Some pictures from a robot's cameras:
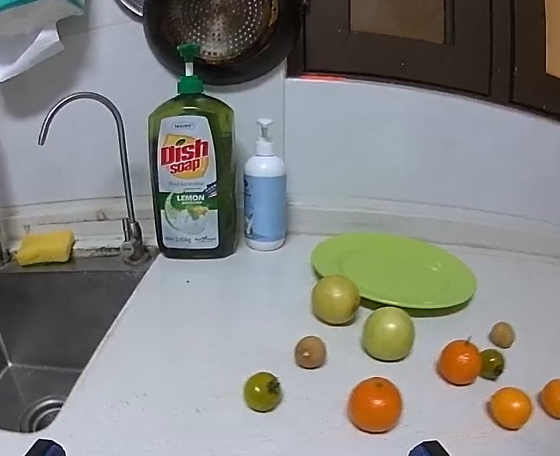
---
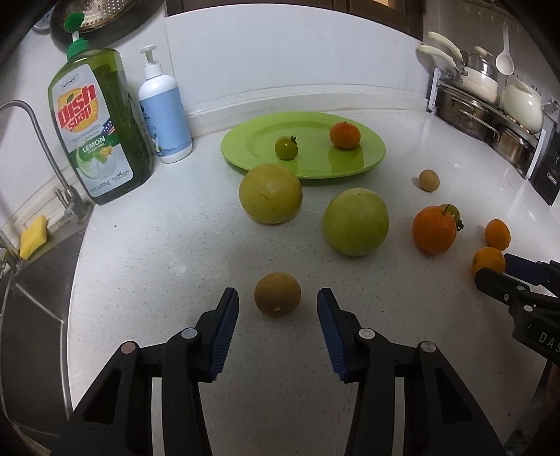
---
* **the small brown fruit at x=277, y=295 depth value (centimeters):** 11.6
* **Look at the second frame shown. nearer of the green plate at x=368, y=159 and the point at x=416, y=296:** point at x=416, y=296
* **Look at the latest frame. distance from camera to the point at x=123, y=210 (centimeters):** 22.2
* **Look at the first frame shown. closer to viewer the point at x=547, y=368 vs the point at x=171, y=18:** point at x=547, y=368
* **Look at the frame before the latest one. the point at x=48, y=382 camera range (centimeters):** 60.4
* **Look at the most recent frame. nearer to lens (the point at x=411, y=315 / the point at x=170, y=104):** point at x=411, y=315
